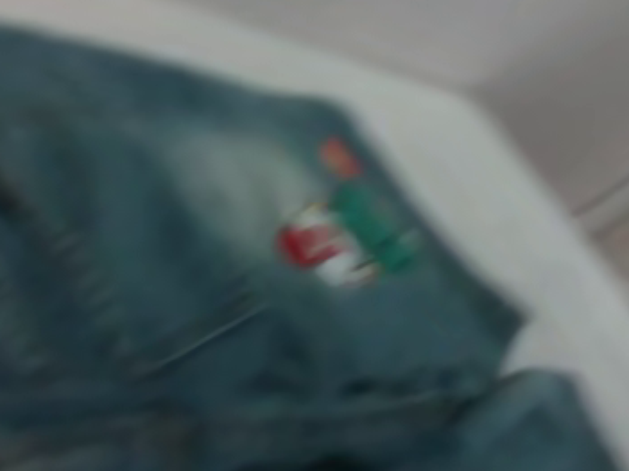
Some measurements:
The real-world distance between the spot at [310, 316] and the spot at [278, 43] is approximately 28.3 cm.
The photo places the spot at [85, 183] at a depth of 45.0 cm.
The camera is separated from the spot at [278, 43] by 77.9 cm.
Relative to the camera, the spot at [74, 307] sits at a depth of 39.5 cm.
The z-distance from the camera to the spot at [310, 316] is 56.1 cm.
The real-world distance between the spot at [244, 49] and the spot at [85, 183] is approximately 30.1 cm.
